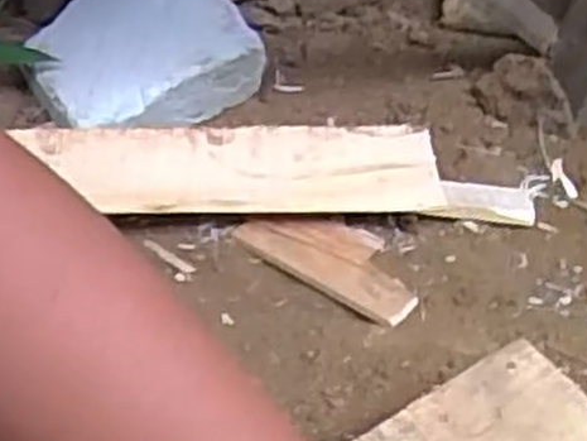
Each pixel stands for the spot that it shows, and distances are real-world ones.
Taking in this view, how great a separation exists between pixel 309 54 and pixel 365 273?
33.6cm

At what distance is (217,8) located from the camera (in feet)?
3.05

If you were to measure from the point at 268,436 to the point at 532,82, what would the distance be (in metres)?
0.68

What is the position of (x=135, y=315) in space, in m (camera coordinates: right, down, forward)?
(-0.047, 0.028, 0.292)

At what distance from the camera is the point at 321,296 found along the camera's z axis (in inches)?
30.15

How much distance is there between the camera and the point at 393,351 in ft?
2.33

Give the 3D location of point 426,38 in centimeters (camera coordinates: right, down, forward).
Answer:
(13.9, -19.2, 103.9)

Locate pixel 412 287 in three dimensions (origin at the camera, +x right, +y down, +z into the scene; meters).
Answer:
(0.090, 0.050, 0.777)

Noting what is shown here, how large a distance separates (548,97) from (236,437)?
0.69m

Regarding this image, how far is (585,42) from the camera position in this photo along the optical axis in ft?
3.04

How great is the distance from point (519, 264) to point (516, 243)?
0.113 ft

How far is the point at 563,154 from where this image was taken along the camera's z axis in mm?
922

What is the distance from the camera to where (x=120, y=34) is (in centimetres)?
91.7

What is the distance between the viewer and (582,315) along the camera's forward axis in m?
0.76

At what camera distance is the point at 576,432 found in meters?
0.55

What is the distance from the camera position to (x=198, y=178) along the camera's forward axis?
2.543ft

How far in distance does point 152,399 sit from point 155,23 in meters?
0.69
